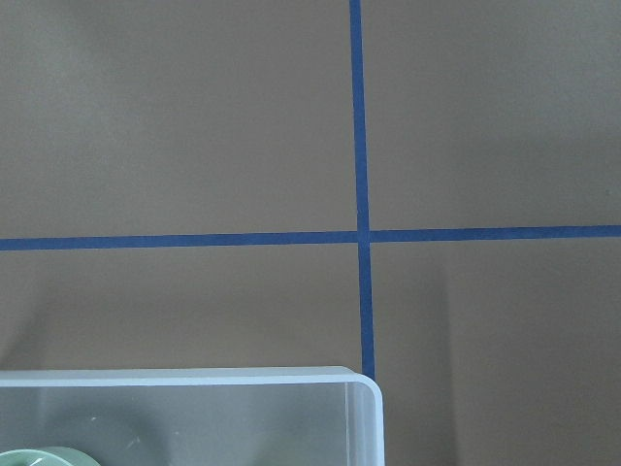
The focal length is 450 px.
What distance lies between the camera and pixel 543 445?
1.145 ft

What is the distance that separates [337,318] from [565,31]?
0.321 meters

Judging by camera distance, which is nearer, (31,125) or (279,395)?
(279,395)

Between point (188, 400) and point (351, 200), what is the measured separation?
209 millimetres

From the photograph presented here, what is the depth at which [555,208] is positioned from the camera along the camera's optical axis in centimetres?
37.4

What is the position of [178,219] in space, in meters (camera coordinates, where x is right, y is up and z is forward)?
(-0.112, 0.013, 0.382)

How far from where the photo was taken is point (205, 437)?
355mm

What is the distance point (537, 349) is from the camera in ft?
1.178

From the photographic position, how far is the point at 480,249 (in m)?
0.372

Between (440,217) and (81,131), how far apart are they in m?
0.319

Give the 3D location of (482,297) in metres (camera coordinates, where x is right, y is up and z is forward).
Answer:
(0.139, -0.050, 0.366)

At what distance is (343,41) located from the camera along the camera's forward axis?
40.0 cm

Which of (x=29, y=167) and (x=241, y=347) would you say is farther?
(x=29, y=167)

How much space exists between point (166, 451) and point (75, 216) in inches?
8.18

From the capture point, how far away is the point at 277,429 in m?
0.355

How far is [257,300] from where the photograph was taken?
371mm

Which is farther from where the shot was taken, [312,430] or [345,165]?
[345,165]

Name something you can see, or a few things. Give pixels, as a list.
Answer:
- bowl (48, 456)
